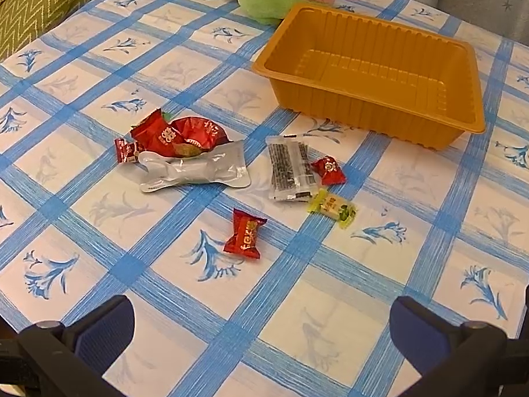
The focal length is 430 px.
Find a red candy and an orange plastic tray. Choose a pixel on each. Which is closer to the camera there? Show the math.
Red candy: at (243, 243), depth ≈ 39.5 cm
Orange plastic tray: at (397, 80), depth ≈ 59.5 cm
Depths: 39.5 < 59.5
Answer: red candy
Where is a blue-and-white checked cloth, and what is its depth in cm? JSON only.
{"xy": [13, 172], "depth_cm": 45.5}
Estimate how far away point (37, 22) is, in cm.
99.5
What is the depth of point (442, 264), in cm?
39.9
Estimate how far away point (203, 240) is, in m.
0.410
